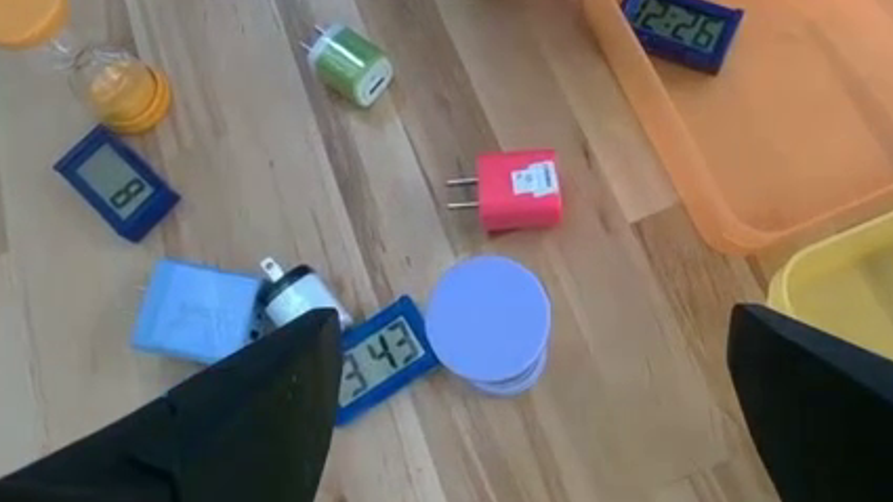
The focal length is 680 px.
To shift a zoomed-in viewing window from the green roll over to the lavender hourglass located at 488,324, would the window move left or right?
right
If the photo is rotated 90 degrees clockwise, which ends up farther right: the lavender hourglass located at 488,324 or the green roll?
the green roll
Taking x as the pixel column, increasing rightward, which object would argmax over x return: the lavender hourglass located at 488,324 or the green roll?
the lavender hourglass
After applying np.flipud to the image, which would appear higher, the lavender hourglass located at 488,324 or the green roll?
the lavender hourglass
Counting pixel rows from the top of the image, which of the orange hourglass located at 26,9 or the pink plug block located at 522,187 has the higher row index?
the pink plug block
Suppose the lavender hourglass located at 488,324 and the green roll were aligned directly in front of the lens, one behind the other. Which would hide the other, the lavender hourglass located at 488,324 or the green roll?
the lavender hourglass
